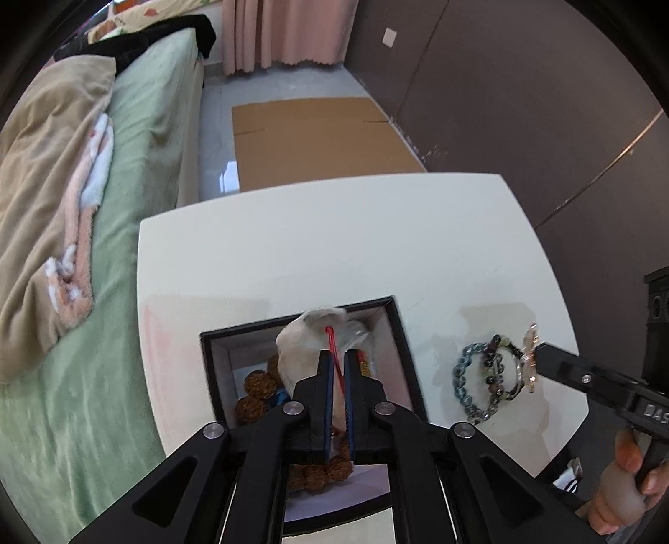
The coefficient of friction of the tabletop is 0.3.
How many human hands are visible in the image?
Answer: One human hand is visible.
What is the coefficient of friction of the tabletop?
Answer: It is 0.3.
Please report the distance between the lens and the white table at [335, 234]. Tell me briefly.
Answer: The camera is 216mm from the white table at [335, 234].
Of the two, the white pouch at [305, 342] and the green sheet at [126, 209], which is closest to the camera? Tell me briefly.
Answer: The white pouch is closest.
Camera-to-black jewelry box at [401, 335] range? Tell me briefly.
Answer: Depth: 138mm.
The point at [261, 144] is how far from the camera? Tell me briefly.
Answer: 830mm.
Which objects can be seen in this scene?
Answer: The scene contains a table, an open box holding brown beads and a white pouch, beaded bracelets, a bed with blankets, a curtain, and a flat piece of cardboard.
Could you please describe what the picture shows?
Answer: The picture shows a black gripper above a white table bearing an open black-rimmed box and several beaded bracelets, with a green-sheeted bed to the left and cardboard lying on the floor beyond.
